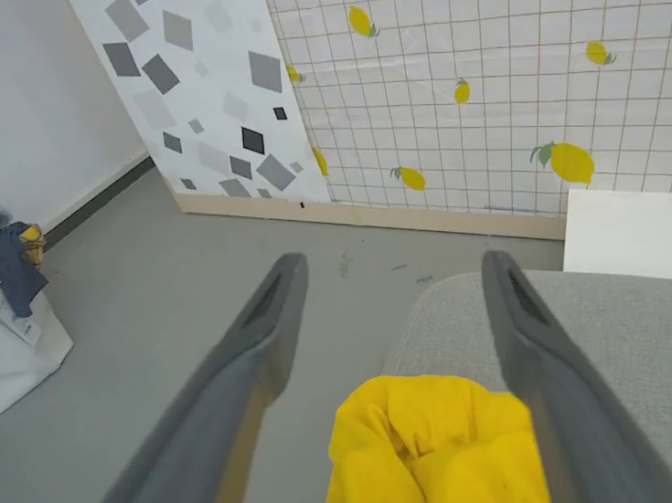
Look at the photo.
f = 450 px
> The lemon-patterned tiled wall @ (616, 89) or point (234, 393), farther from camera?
The lemon-patterned tiled wall @ (616, 89)
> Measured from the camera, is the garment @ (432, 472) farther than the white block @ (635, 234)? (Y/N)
N
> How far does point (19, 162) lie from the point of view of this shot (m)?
1.367 m
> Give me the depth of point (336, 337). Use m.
0.937 m
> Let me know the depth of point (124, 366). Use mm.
1019 mm
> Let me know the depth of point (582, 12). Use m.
0.659 m
